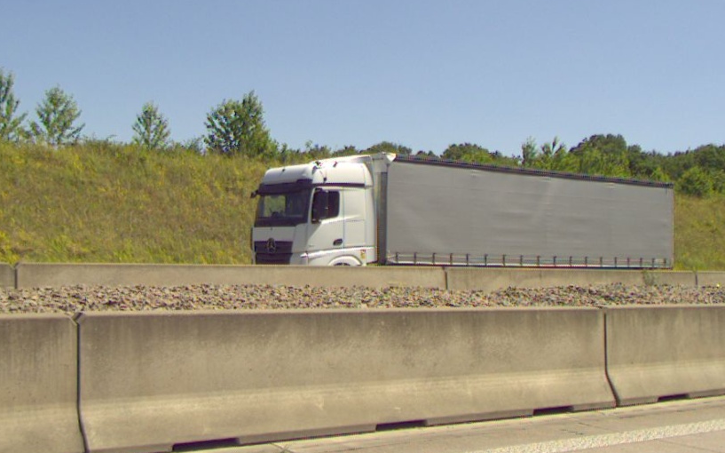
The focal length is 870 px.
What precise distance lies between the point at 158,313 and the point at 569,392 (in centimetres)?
473

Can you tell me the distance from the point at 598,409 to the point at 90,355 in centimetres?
546

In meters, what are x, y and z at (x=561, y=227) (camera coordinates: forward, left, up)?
(29.31, -6.14, -0.06)

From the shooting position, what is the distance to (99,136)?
37773 millimetres

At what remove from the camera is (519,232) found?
1100 inches

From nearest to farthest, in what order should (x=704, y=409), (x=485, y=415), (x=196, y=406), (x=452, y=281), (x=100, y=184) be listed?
(x=196, y=406)
(x=485, y=415)
(x=704, y=409)
(x=452, y=281)
(x=100, y=184)

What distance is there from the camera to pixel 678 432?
8.31 m

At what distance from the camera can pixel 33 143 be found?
34437 millimetres

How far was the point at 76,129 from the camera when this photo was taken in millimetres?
38027

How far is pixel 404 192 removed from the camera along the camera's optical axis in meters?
24.9

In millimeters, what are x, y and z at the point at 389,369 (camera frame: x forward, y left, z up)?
(8044, -215, -1252)

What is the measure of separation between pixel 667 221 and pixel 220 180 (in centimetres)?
1809

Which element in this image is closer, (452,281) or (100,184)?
(452,281)

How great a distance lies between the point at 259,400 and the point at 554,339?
12.0 ft

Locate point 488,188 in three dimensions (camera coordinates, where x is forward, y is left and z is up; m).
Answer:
(27.18, -3.64, 1.07)

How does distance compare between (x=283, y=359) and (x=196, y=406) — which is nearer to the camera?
(x=196, y=406)

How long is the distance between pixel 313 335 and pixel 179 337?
51.3 inches

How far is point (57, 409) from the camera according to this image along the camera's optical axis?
237 inches

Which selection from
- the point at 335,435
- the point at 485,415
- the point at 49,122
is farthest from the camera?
the point at 49,122

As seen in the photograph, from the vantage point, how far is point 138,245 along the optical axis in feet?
104

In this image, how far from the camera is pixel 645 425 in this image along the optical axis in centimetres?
847

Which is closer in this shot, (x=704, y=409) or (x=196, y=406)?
(x=196, y=406)

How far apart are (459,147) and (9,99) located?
30.1 meters
